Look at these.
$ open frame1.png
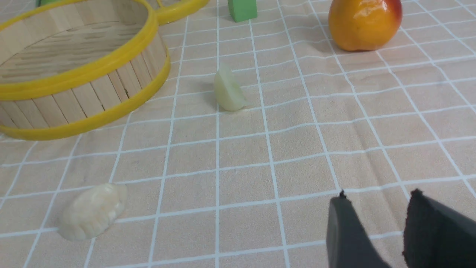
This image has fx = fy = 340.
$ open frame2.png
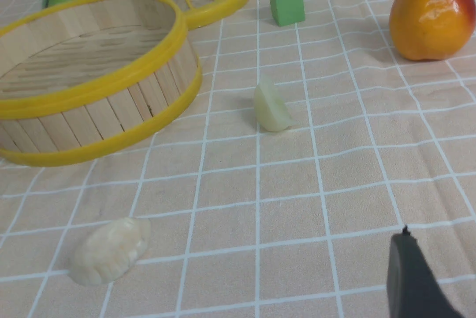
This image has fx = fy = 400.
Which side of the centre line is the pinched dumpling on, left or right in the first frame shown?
left

